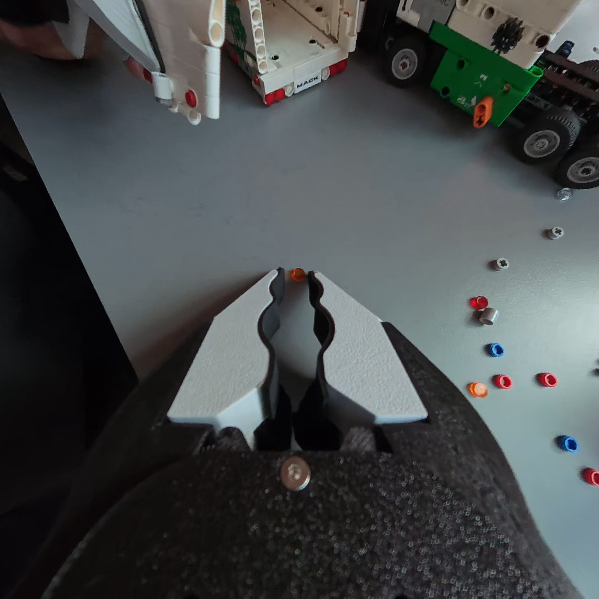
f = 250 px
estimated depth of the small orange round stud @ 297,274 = 15 centimeters
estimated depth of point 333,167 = 18 centimeters
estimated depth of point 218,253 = 16 centimeters
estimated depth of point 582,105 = 16 centimeters
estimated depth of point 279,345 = 14 centimeters
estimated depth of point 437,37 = 16 centimeters
